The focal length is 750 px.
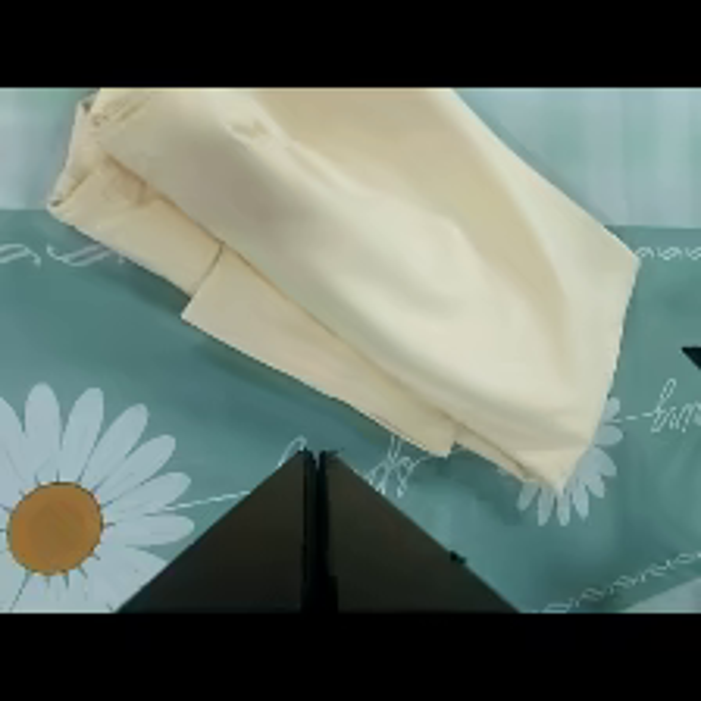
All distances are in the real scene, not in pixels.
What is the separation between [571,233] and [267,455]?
22.5 centimetres

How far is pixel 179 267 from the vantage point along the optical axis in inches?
13.23

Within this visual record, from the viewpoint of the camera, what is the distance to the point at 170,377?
0.335 meters

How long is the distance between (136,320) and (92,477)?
6.9cm

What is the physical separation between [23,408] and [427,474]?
216 mm

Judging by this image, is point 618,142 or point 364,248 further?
point 618,142

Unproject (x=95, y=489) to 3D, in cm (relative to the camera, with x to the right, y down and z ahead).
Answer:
(-9.7, 5.3, 31.6)

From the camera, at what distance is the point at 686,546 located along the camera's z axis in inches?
21.64

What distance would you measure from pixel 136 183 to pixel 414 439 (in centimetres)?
19.3

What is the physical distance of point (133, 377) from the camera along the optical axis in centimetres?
32.6

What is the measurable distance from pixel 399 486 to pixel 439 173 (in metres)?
0.168

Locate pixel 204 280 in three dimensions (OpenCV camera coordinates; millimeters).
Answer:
(-55, -38, 342)

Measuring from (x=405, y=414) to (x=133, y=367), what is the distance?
147 mm

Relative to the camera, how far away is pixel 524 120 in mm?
461

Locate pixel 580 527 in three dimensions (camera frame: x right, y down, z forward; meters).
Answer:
(0.164, 0.107, 0.486)

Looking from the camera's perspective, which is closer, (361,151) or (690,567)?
(361,151)

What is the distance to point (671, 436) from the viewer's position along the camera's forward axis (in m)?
0.540

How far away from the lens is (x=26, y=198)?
30.3 cm

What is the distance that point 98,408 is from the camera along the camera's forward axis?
12.49 inches

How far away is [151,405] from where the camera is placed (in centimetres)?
33.0
